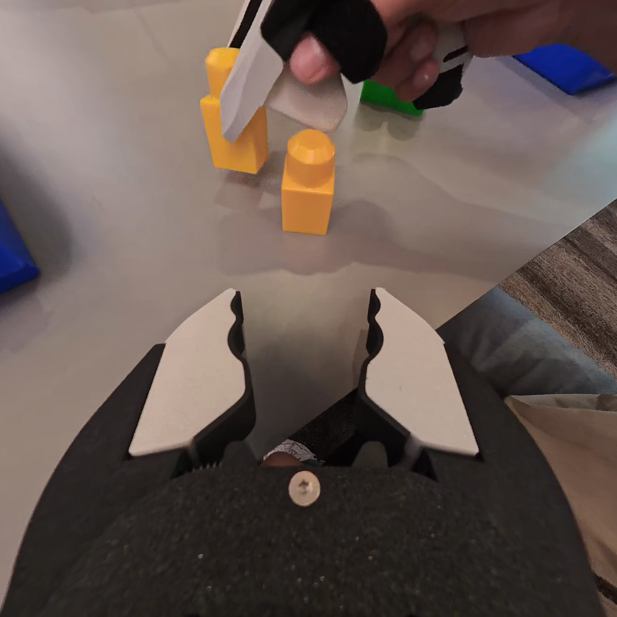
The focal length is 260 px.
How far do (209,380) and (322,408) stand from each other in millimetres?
83

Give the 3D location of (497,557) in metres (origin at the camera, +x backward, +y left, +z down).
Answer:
(-0.041, -0.030, 0.040)

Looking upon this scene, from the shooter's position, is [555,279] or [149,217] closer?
[149,217]

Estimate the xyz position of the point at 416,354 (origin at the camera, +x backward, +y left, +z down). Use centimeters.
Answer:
(-8.5, -3.5, 1.5)

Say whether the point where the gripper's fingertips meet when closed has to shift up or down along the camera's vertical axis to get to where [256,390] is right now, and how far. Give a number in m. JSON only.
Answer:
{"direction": "down", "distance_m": 0.055}

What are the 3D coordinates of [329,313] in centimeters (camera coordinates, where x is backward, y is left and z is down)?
(-16.5, -1.3, 0.3)

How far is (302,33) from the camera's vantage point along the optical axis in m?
0.115

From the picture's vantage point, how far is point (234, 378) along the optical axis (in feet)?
0.251

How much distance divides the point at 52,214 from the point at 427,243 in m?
0.266

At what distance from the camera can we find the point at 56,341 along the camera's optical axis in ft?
0.475

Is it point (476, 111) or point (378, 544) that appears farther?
point (476, 111)

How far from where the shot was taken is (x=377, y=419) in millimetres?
68

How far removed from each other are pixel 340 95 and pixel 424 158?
0.410ft

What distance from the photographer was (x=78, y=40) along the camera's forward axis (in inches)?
10.31

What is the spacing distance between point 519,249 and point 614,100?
290mm

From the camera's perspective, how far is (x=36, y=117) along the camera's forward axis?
0.214 metres

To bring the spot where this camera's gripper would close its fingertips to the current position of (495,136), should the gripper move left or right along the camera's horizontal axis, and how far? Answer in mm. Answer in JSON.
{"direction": "right", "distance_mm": 184}

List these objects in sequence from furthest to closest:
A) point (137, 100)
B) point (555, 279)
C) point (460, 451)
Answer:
point (555, 279) > point (137, 100) > point (460, 451)

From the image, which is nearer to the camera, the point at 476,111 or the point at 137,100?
the point at 137,100

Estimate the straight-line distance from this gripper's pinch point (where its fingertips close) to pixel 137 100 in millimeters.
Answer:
250

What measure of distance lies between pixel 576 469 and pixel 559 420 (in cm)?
3.8

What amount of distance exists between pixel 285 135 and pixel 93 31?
24.9cm

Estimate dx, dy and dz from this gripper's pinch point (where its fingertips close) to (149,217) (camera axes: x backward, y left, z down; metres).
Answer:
(-0.040, 0.112, -0.055)

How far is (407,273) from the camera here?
182mm

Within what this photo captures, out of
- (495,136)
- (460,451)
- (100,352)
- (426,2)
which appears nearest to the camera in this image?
(460,451)

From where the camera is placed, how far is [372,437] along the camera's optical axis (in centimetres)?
7.3

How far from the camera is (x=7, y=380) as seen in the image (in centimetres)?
13.5
